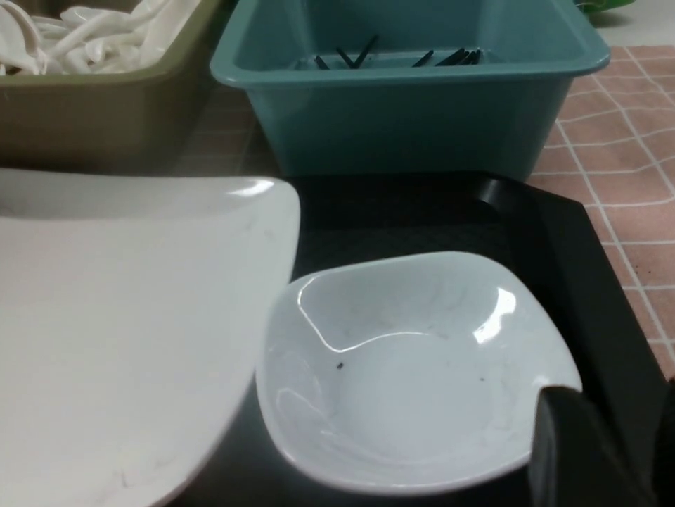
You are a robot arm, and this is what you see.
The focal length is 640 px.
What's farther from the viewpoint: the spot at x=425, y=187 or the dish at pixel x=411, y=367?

The spot at x=425, y=187.

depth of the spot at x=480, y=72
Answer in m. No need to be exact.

0.35 metres.

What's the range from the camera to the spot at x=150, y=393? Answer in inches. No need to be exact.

12 inches.

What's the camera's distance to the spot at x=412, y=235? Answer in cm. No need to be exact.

39 centimetres.

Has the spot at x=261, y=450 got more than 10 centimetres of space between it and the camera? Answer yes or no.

Yes.

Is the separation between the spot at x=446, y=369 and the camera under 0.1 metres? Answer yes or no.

No.

